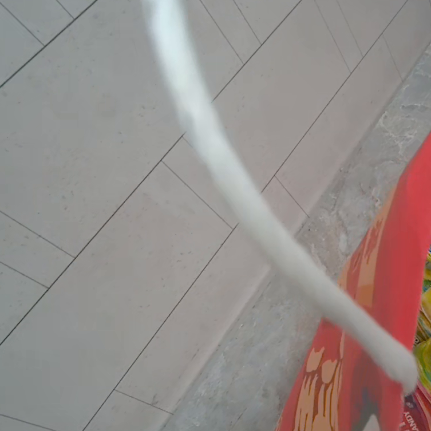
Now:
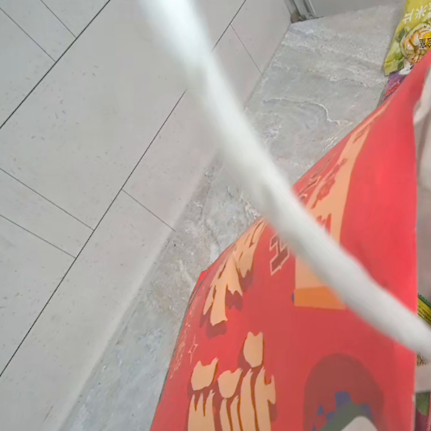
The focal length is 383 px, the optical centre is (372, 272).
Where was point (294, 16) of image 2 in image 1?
out of view
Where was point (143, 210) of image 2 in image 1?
[288, 196]
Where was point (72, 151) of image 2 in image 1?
[244, 140]
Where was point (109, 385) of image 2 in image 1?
[244, 341]
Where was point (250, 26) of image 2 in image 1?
[399, 35]
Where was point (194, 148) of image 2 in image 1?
[335, 145]
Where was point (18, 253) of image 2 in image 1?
[195, 219]
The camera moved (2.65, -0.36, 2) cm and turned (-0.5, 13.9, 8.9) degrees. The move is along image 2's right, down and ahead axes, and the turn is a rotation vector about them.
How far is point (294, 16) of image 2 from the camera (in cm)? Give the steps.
Match in image 1: out of view, so can't triangulate
Depth ≈ 73.4 cm
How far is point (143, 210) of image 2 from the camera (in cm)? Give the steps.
Match in image 1: (288, 196)
Lens distortion: small, but non-square pixels can throw off triangulation
Depth ≈ 52.8 cm
